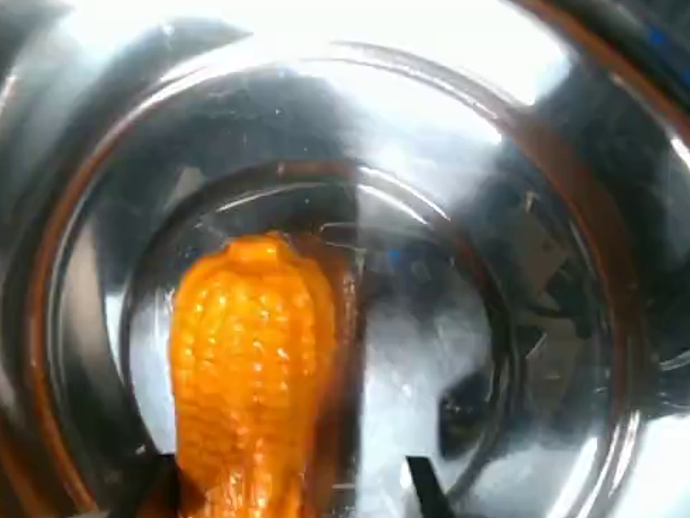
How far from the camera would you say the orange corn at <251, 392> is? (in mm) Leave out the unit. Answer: 137
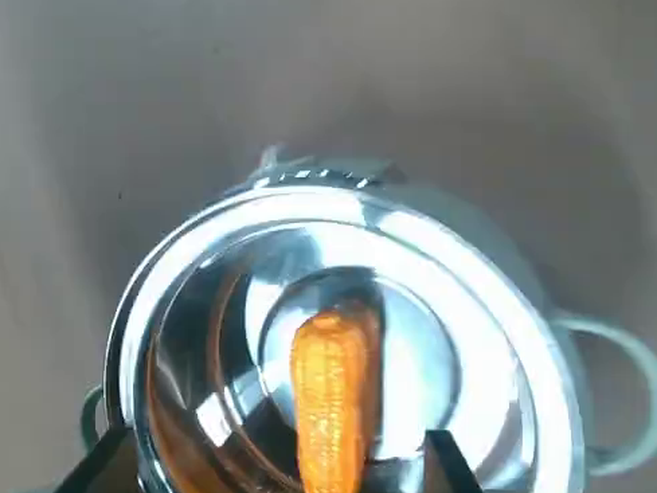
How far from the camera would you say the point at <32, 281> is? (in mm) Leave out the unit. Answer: 457
